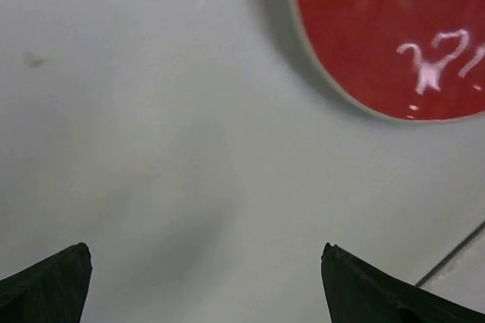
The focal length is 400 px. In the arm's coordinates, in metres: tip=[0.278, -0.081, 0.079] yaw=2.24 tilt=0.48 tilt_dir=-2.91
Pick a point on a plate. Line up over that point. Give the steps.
Plate: at (419, 40)
Spot straight below the gripper: (178, 182)
Error right in the image ~ 0.125 m
Error up in the image ~ 0.071 m
Image right, in the arm's axes = (cos(yaw), sin(yaw)) = (cos(2.24), sin(2.24)) = (-0.620, 0.784)
Image up, in the arm's axes = (-sin(yaw), cos(yaw)) = (-0.784, -0.620)
Move = error right * image right + error up * image up = 0.125 * (-0.620, 0.784) + 0.071 * (-0.784, -0.620) = (-0.133, 0.054) m
New position = tip + move = (0.278, -0.081) + (-0.133, 0.054) = (0.145, -0.027) m
Length of the move = sqrt((-0.133)**2 + 0.054**2) = 0.144 m
Lined up before the move (within 0.02 m)? 0.144 >= 0.02, so no
